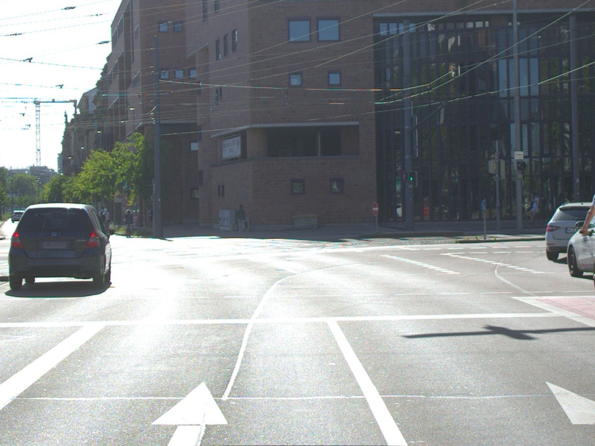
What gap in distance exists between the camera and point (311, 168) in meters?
78.8

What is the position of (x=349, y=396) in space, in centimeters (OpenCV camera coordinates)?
(41, 135, 999)

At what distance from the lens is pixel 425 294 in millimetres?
20441

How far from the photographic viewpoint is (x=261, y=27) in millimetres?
78764

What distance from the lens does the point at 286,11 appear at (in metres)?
78.7

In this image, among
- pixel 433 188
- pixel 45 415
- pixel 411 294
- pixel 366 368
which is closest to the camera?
pixel 45 415

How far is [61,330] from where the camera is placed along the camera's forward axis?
49.2 ft

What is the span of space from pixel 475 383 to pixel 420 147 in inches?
2381

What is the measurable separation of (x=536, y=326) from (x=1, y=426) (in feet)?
27.2

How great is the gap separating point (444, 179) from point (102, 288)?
187ft

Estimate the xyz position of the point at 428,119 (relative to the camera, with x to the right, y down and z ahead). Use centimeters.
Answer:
(724, -570, 7035)

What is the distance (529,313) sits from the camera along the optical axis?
55.8 ft

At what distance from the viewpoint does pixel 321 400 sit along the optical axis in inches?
384

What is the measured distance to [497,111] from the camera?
2996 inches

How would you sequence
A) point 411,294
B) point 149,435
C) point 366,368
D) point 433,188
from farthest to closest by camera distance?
point 433,188 > point 411,294 > point 366,368 > point 149,435

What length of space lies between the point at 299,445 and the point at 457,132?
70.5 m

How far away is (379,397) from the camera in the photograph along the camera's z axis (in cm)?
984

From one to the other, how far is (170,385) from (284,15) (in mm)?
69653

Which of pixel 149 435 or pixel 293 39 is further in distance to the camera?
pixel 293 39

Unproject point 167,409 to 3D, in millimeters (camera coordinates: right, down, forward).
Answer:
(-954, 1360, 9330)

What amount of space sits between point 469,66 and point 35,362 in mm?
66550

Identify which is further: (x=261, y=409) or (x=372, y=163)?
(x=372, y=163)

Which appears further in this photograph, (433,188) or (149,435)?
(433,188)
